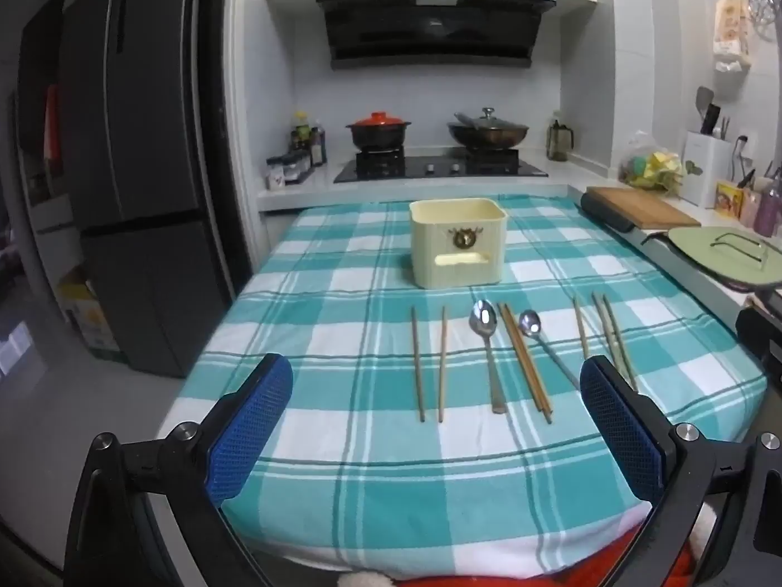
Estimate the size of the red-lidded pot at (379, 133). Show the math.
Real size ≈ 19.9 cm
Edges: (351, 132), (405, 130)
Apparent size = √((405 − 351)² + (132 − 130)²) = 54 px
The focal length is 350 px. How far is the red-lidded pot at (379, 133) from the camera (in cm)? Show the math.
Distance = focal length × real size / apparent size = 350 × 19.9 / 54 = 129.0 cm
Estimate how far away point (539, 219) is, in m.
0.916
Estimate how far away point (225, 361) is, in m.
0.414
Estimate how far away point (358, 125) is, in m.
1.171
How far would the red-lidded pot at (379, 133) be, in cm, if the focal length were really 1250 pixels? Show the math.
Distance = focal length × real size / apparent size = 1250 × 19.9 / 54 = 460.6 cm
